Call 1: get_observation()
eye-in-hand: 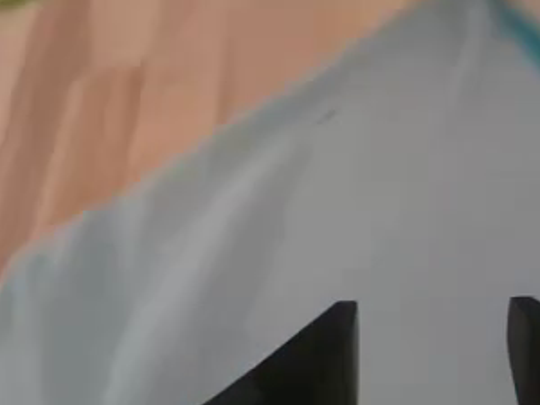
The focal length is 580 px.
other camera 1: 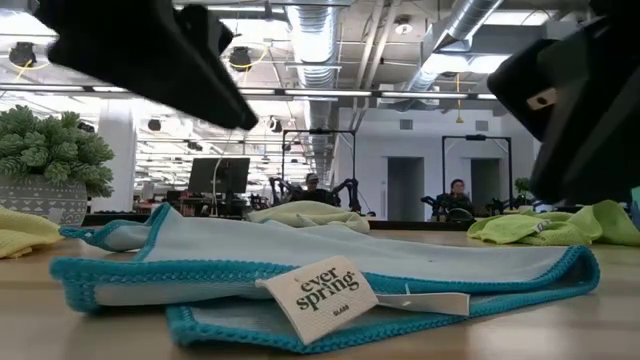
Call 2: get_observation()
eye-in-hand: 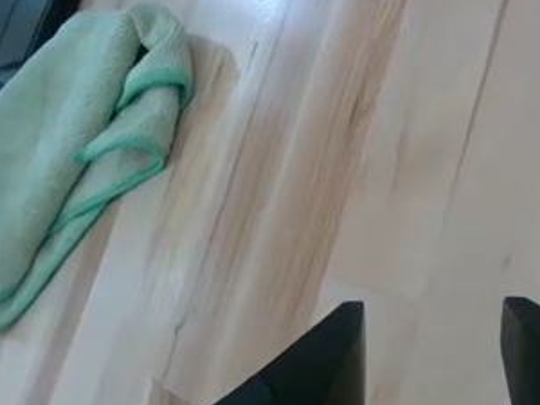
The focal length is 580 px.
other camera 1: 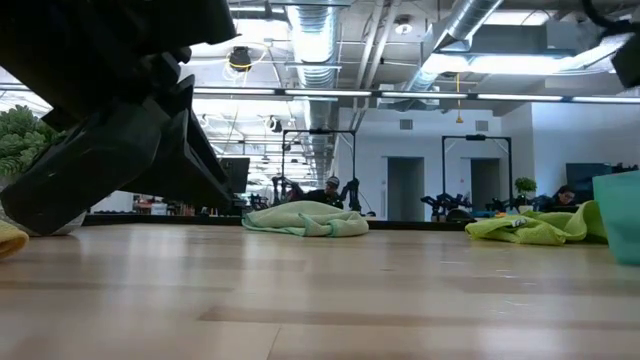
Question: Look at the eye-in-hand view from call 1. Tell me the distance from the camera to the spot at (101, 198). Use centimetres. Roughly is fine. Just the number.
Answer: 27

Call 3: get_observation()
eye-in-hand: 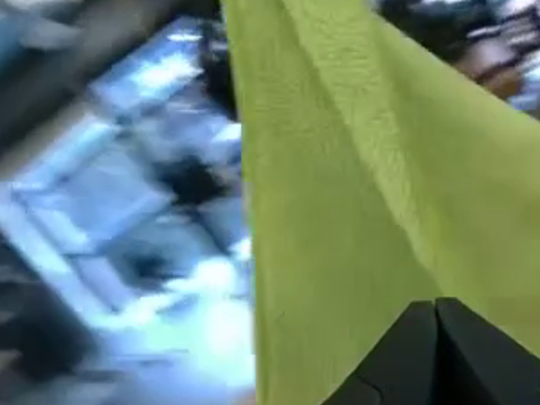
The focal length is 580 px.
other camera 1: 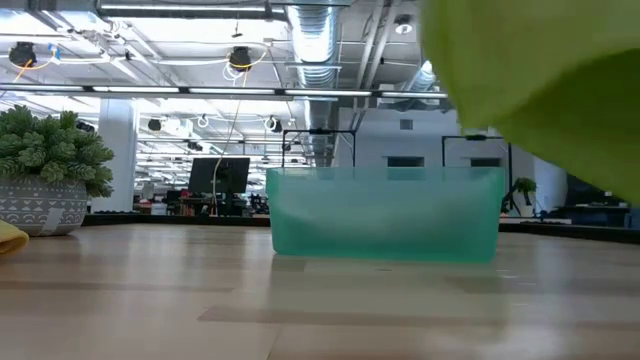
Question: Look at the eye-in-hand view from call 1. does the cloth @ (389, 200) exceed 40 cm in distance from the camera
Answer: No

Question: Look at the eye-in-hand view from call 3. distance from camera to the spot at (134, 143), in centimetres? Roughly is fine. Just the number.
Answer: 374

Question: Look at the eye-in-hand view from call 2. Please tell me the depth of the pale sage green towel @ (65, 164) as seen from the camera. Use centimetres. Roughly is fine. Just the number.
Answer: 36

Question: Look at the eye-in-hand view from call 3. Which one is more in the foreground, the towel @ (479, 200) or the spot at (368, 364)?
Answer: spot at (368, 364)

